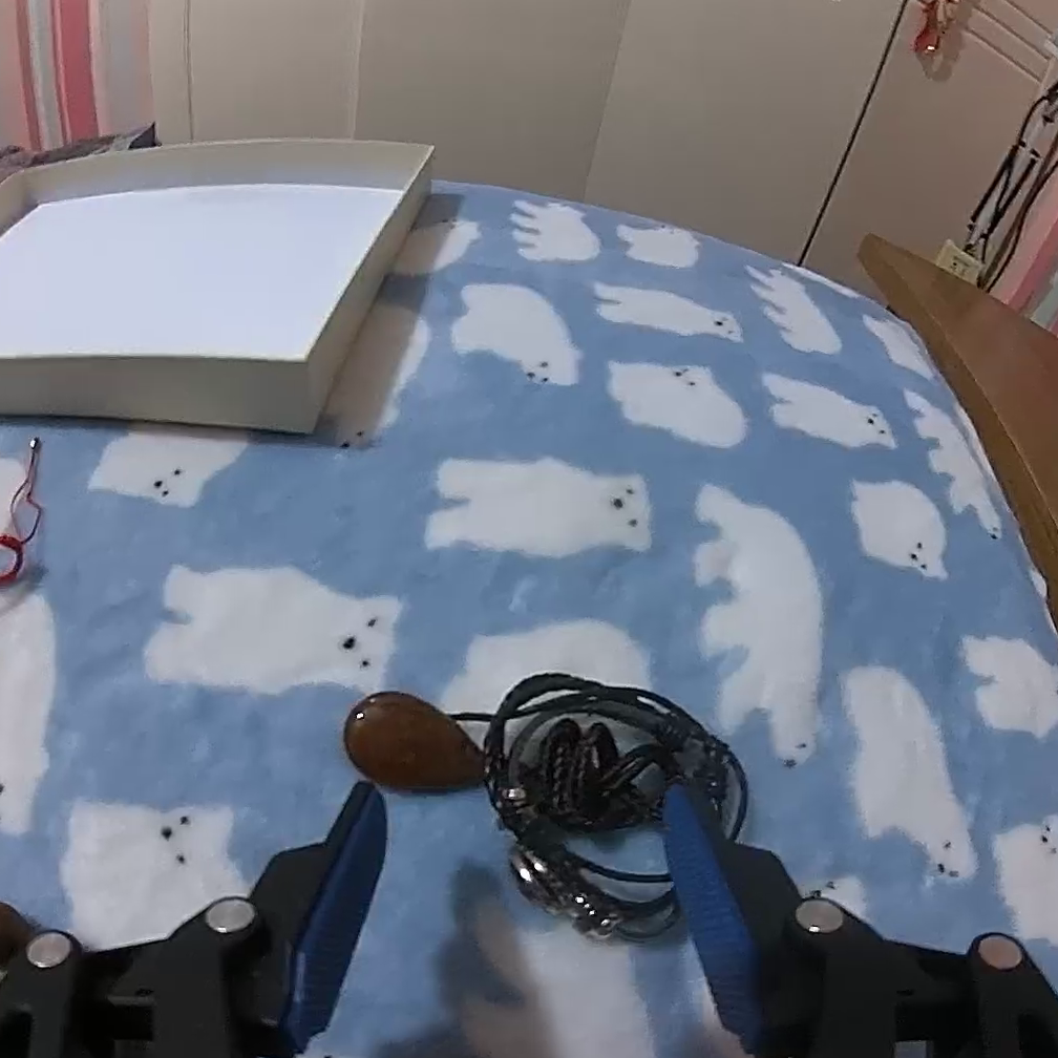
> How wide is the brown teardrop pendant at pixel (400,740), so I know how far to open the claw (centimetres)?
Maybe 3.3 cm.
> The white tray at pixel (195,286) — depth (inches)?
Its depth is about 10.2 in.
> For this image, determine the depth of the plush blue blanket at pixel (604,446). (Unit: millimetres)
It's about 235 mm away.
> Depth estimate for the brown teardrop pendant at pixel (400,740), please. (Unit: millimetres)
Looks like 159 mm.
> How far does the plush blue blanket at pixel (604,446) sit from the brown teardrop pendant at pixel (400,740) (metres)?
Approximately 0.137 m.
